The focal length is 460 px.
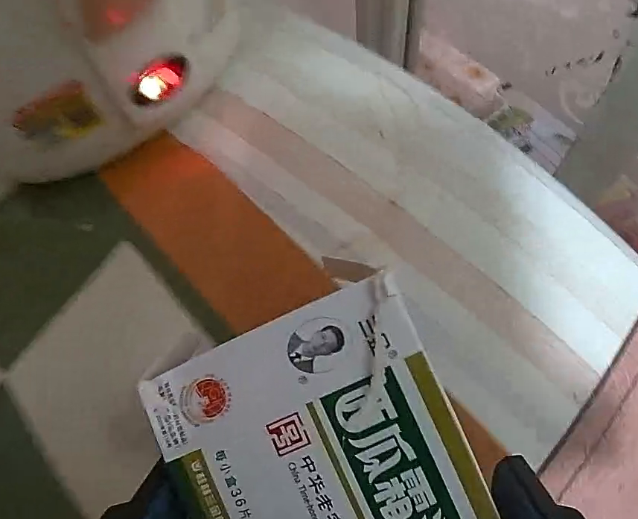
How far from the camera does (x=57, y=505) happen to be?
12.8 cm

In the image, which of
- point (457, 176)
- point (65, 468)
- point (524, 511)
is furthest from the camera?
point (457, 176)

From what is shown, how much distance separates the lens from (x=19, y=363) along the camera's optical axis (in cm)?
14.9

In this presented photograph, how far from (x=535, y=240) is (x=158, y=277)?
135 mm

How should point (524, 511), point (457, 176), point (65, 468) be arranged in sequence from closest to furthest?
point (524, 511)
point (65, 468)
point (457, 176)

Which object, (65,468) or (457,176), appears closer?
(65,468)

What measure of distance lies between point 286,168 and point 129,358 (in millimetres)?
88

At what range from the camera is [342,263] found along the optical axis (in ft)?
0.498

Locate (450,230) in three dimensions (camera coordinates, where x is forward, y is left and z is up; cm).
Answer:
(15.4, -4.5, 1.1)

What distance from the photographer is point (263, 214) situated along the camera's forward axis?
0.165 m

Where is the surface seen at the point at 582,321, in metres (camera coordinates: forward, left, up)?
(0.136, -0.089, -0.018)

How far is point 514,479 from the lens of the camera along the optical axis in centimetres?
8.9

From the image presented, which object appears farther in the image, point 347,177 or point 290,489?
point 347,177

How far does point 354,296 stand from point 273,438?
0.038 metres

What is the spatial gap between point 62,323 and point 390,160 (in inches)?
5.40

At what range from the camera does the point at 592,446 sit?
0.118 meters

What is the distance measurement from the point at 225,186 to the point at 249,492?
0.371ft

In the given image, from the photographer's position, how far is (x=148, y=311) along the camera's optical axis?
153 millimetres

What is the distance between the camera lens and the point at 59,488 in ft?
0.427

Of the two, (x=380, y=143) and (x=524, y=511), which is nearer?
(x=524, y=511)

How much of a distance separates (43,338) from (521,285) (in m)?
0.175

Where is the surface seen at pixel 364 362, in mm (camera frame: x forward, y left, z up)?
(103, -10, -23)

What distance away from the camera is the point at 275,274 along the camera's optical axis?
0.505ft
